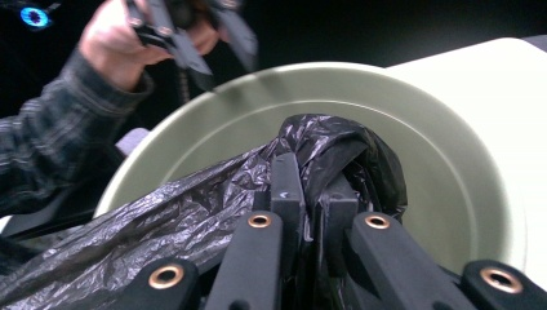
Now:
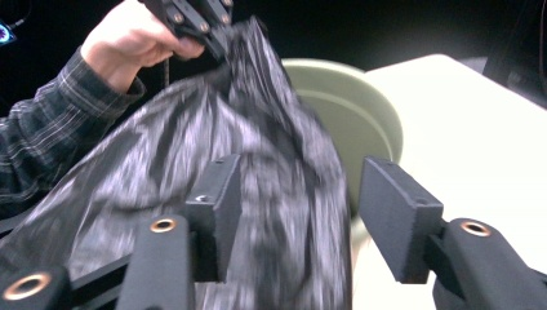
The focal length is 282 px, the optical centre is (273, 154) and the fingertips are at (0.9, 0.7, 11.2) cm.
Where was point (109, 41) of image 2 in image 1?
[101, 40]
